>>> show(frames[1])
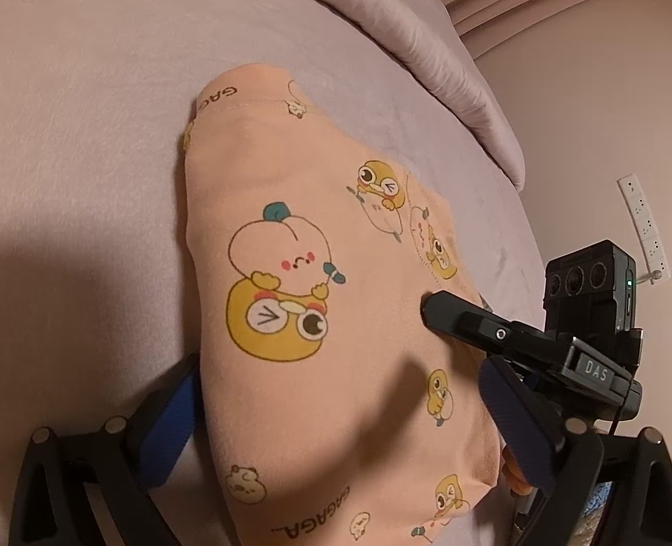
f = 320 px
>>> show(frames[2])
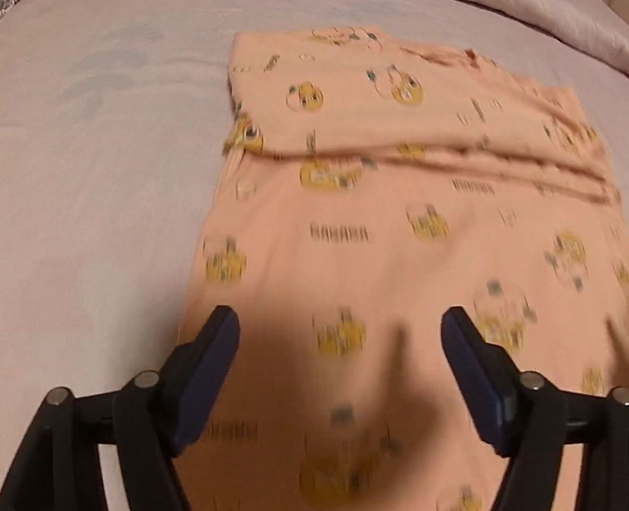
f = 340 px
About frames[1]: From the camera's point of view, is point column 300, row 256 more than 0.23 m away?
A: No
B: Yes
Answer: A
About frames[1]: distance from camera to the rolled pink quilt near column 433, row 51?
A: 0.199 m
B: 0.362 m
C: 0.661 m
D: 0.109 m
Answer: B
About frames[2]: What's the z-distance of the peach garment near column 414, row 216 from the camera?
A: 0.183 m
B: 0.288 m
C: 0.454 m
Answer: A
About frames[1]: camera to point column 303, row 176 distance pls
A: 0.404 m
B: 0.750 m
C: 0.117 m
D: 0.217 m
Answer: C
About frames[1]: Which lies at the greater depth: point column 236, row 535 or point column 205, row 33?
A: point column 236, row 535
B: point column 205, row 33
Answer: B
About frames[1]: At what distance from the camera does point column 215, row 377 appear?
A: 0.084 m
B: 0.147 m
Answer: A
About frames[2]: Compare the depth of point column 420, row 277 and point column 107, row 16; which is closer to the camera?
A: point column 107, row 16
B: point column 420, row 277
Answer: B
